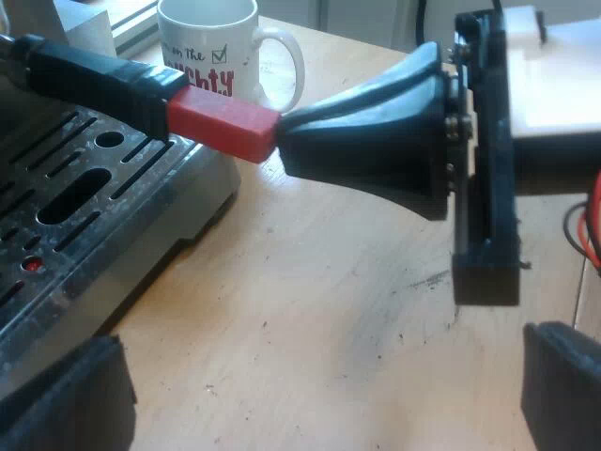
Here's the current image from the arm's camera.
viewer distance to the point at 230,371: 32.9cm.
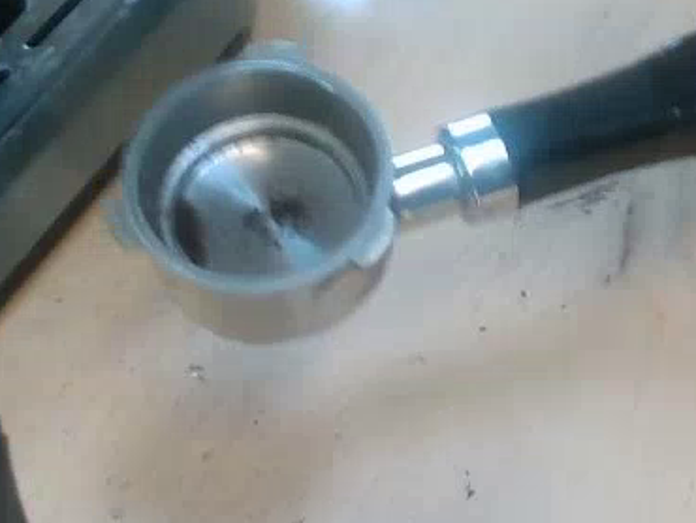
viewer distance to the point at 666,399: 38.8cm.
